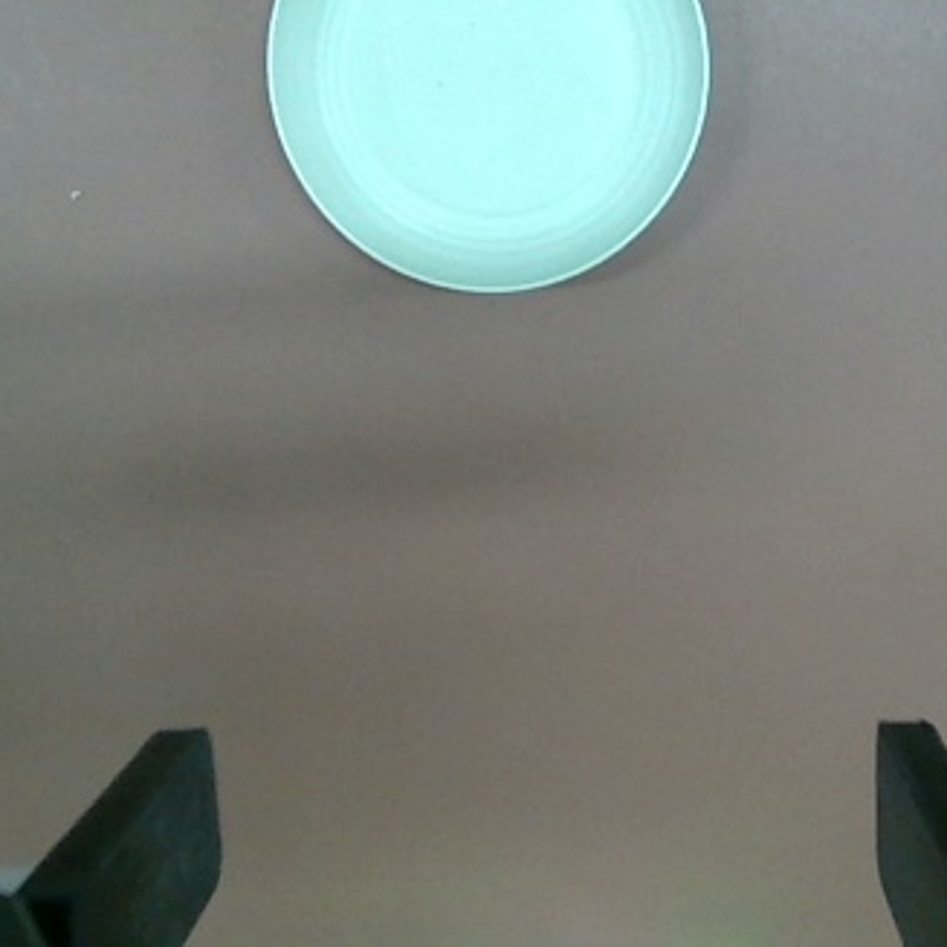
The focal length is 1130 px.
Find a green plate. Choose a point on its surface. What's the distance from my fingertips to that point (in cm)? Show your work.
Where the fingertips would meet: pixel (547, 745), depth ≈ 16.4 cm
Green plate: pixel (490, 65), depth ≈ 58.5 cm
Ahead = object depth - fingertip depth = 58.5 - 16.4 = 42.1 cm
Right of the fingertips ≈ -5.7 cm
Down from the fingertips ≈ -20.2 cm
Total distance = √(ahead² + right² + down²) = √(42.1² + (-5.7)² + (-20.2)²) = 47.0 cm
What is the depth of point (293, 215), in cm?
60.9
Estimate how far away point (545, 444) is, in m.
0.63
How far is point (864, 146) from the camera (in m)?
0.59
